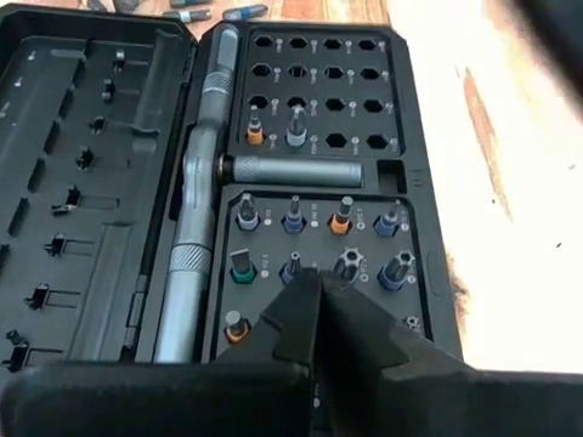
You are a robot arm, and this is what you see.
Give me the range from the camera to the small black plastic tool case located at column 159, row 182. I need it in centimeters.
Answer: Estimated at 14.8 cm.
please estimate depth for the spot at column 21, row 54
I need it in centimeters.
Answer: Roughly 18.3 cm from the viewpoint.
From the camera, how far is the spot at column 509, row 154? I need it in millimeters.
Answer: I'd say 170 mm.
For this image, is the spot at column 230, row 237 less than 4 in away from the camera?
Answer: No
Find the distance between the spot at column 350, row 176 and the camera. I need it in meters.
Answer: Depth: 0.149 m.
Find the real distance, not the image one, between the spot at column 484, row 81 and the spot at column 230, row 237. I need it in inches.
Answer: I'd say 5.7 in.
